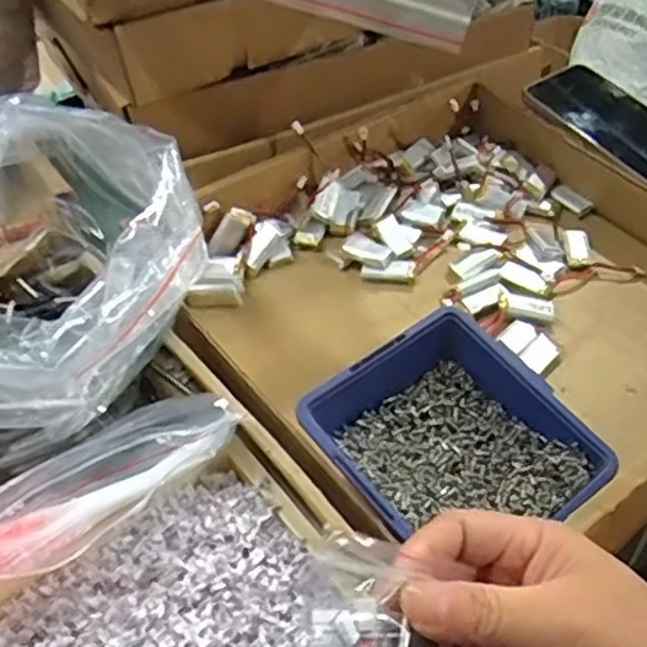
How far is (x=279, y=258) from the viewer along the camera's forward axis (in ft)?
1.87

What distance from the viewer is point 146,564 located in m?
0.39

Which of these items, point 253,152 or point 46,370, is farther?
point 253,152

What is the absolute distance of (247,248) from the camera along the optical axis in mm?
563

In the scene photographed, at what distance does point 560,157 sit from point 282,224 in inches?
9.38

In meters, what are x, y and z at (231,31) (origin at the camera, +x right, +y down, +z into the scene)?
(-0.064, -0.212, 0.552)

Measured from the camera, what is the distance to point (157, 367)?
0.51 m

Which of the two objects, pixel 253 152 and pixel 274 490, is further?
pixel 253 152

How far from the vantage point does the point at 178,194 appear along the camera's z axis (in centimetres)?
45.2

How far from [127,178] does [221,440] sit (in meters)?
0.21

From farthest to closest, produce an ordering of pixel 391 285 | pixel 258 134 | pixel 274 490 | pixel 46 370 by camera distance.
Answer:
pixel 258 134 > pixel 391 285 > pixel 274 490 > pixel 46 370

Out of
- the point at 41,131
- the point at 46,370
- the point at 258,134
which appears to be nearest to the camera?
the point at 46,370

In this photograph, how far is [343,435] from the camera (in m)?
0.41

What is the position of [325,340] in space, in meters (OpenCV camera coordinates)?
(0.003, 0.012, 0.505)

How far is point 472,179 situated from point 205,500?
0.35 metres

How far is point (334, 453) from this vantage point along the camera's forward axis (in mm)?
383

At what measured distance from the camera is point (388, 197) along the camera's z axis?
59.5 cm

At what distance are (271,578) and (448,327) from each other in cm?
17.4

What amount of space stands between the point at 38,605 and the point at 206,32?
38.7 cm

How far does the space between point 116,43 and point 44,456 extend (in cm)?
27.6

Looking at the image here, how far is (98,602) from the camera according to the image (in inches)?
15.06

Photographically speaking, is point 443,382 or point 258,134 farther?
point 258,134

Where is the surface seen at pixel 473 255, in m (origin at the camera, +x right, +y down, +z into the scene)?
(0.115, -0.051, 0.544)
